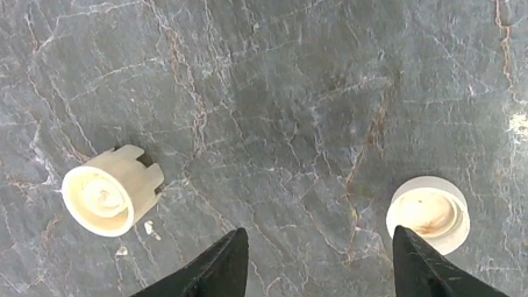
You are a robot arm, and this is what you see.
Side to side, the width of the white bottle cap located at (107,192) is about 4 cm.
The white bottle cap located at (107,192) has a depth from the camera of 19 cm.
